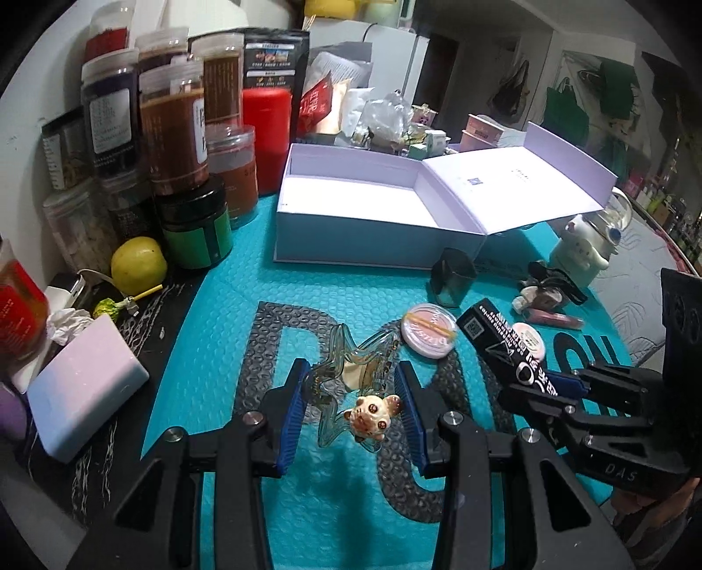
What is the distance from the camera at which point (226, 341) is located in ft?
0.629

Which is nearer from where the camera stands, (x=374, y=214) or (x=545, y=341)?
(x=545, y=341)

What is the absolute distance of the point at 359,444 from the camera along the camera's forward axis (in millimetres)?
157

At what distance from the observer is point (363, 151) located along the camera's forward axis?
0.389 m

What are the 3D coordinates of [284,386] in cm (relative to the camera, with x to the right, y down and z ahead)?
(-2.5, 3.5, 9.8)

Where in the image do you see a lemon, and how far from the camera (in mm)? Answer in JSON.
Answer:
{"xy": [138, 265], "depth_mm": 179}

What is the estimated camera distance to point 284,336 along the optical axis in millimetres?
206

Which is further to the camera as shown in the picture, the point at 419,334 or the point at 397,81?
the point at 397,81

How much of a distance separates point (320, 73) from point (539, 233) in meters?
0.642

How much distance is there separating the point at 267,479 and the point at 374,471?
6.7 centimetres

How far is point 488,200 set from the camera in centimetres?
29.9

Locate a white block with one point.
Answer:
[84, 386]

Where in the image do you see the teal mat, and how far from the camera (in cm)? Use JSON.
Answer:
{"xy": [220, 316], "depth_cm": 20.7}

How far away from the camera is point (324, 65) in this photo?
47.9 centimetres

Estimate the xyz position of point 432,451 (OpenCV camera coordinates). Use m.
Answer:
(0.024, 0.046, 0.068)

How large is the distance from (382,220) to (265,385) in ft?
0.565

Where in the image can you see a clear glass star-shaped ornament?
(347, 355)

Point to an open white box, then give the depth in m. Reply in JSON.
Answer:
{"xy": [351, 246], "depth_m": 0.259}

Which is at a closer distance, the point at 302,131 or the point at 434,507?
the point at 434,507

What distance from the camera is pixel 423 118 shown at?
75.9cm

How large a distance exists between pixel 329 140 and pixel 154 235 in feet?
1.177

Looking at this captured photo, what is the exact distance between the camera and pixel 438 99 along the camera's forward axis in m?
2.849

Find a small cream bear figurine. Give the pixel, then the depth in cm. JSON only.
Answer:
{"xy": [371, 415], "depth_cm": 9.8}
